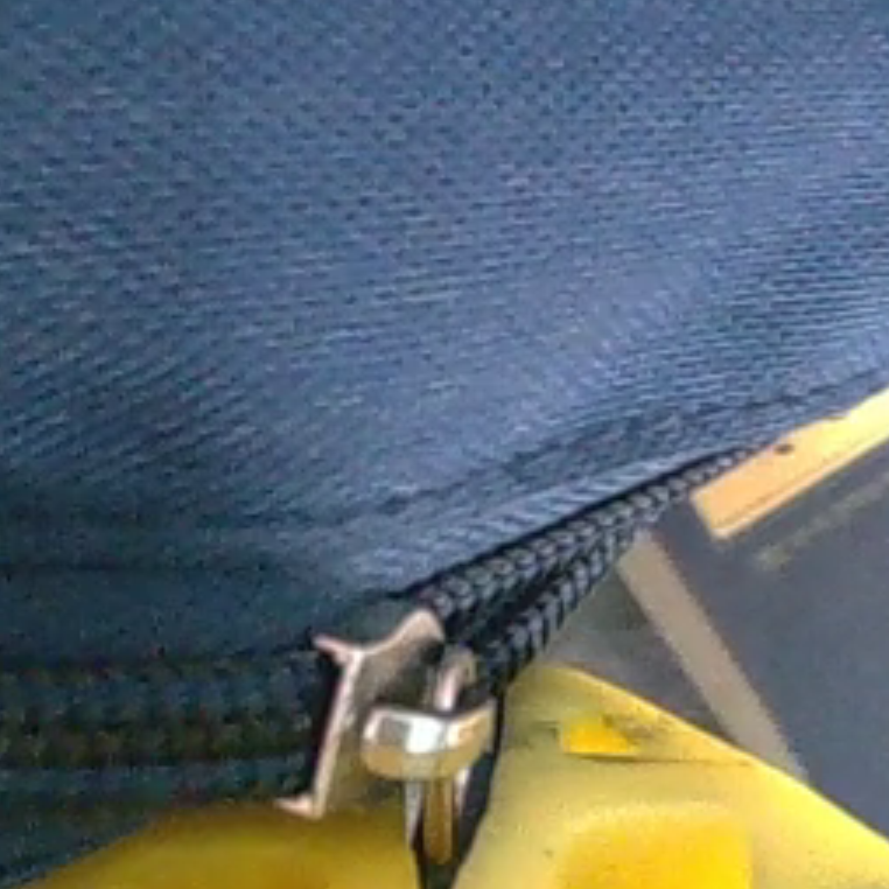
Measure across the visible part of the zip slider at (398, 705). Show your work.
Real span ~ 1.1 cm
Edges: (366, 802), (429, 613)
Span in the image = sqrt((429 - 366)**2 + (802 - 613)**2) = 199 px
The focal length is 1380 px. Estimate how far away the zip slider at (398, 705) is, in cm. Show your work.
Distance from the camera = focal length * real span / span in the image = 1380 * 1.1 / 199 = 7.6 cm
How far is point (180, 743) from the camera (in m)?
0.07
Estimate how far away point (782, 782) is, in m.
0.07
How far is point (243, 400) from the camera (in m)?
0.07
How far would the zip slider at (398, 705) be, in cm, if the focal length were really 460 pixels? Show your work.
Distance from the camera = focal length * real span / span in the image = 460 * 1.1 / 199 = 2.5 cm
